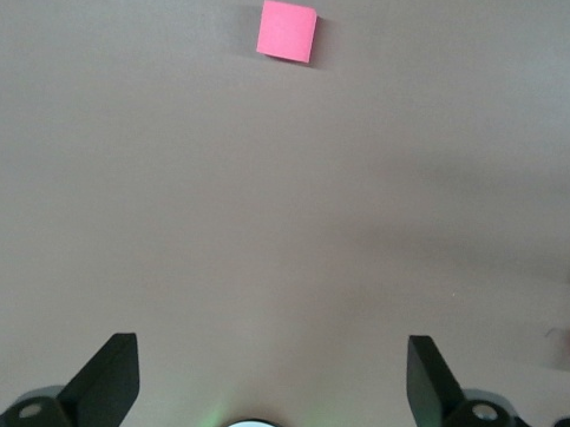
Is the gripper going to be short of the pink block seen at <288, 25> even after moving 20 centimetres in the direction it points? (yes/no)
Yes
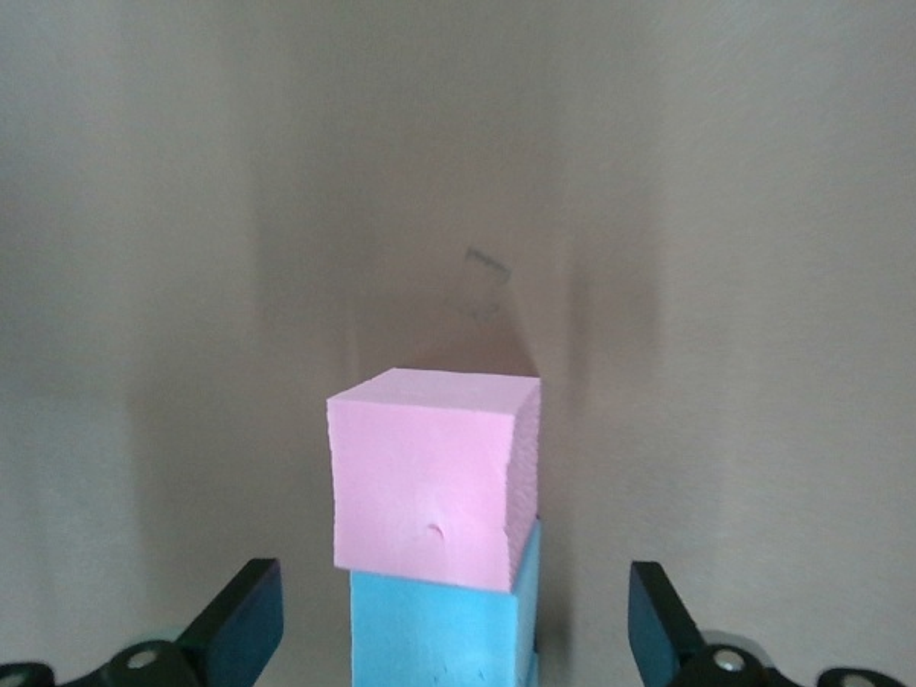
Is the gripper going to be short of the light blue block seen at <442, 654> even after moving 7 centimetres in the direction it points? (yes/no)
No
